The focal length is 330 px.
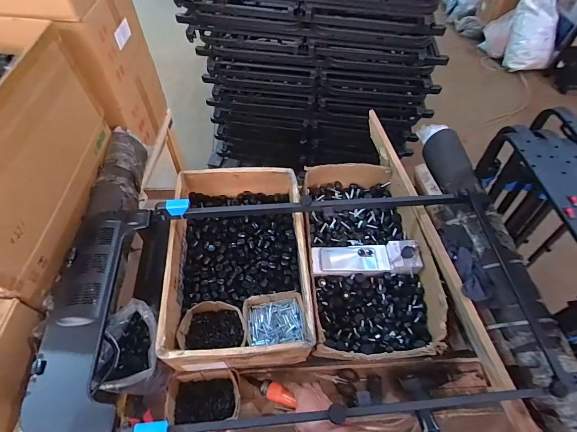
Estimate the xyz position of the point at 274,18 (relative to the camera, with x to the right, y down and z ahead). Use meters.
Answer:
(-0.057, -0.805, 1.329)

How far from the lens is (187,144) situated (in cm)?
218.7

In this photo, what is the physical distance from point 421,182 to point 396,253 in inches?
12.40

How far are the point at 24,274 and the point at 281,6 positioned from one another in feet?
4.06

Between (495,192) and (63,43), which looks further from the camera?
(495,192)

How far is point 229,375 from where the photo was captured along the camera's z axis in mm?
815

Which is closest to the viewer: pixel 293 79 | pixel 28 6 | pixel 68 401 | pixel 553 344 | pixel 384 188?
pixel 68 401

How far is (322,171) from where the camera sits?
42.89 inches

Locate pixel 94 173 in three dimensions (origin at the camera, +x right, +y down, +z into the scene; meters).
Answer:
(-0.551, -0.120, 0.929)

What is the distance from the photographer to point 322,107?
1570 millimetres

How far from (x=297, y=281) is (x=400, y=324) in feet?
0.98

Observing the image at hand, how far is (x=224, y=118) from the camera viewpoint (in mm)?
1763

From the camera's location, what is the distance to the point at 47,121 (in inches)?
29.65

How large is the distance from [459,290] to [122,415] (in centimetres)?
87.2

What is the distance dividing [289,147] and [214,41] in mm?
653

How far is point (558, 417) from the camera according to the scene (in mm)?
643

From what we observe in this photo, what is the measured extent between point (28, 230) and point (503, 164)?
130.1cm

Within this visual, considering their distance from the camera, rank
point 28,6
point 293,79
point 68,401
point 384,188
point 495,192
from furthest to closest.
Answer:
point 293,79
point 495,192
point 384,188
point 28,6
point 68,401

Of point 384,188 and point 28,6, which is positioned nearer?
point 28,6

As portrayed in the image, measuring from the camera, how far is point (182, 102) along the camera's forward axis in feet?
8.19

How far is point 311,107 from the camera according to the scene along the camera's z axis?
160.3cm

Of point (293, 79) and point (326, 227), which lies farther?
point (293, 79)

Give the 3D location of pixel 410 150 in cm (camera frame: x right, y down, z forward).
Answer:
(66.8, -36.0, 179.5)
